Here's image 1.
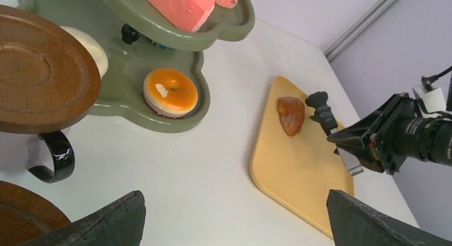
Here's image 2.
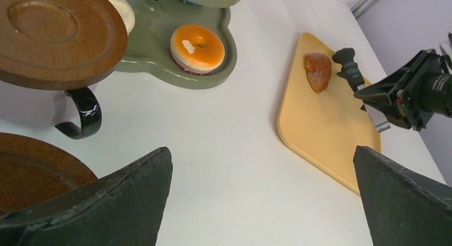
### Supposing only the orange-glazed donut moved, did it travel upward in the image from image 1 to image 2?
yes

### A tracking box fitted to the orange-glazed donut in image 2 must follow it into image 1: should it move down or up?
down

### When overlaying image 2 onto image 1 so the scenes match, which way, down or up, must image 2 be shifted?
down

